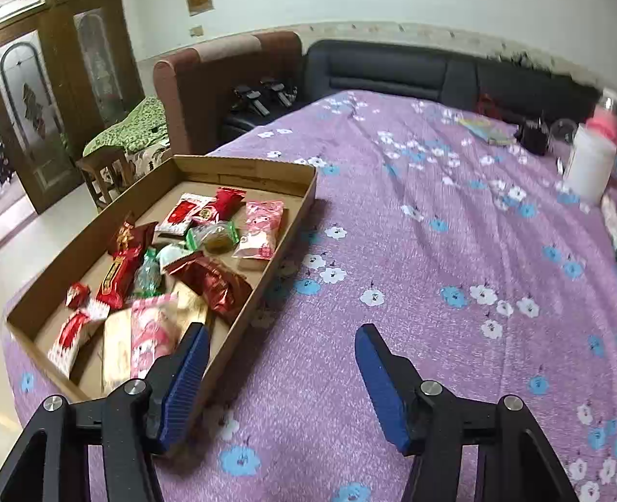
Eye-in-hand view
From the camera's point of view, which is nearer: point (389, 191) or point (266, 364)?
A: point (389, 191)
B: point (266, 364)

B

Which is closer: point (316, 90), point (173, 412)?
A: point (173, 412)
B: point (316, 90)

A

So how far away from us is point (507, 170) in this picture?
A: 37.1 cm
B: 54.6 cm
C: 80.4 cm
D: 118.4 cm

A

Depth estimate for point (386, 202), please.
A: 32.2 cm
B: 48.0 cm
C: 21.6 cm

A

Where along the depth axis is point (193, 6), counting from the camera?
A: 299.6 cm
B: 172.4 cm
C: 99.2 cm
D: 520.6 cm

B

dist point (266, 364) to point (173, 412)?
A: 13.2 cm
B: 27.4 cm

A

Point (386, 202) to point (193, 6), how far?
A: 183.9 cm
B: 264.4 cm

B

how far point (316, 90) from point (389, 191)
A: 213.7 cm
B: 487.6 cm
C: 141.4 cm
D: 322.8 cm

C

